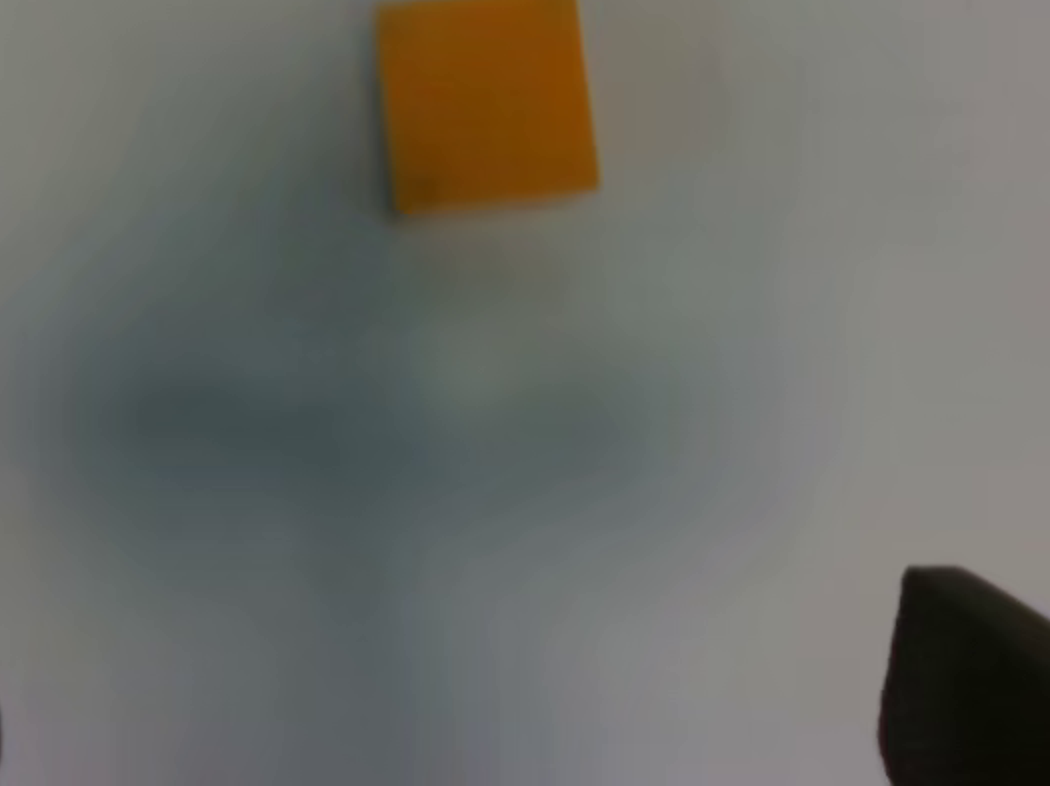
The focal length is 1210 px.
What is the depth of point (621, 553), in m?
0.281
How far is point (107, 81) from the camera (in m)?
0.285
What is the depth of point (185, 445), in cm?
28.2
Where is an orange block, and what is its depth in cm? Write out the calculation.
Pixel: (485, 85)
Edges: (384, 111), (586, 87)
Size in the image = sqrt((586 - 384)^2 + (111 - 87)^2) = 203 px
Actual size: about 4.3 cm
Distance from the camera = focal length * actual size / size in the image = 1210 * 4.3 / 203 = 25.6 cm
